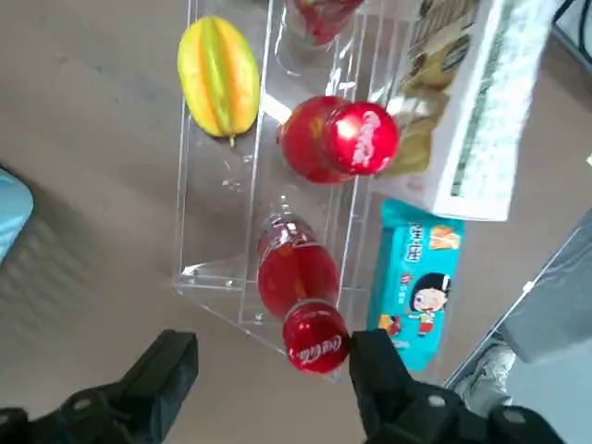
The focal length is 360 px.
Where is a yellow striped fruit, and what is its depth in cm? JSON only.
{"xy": [216, 64], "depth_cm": 30.3}
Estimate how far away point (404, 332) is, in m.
0.238
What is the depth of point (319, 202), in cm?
40.4
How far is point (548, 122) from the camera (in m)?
0.414
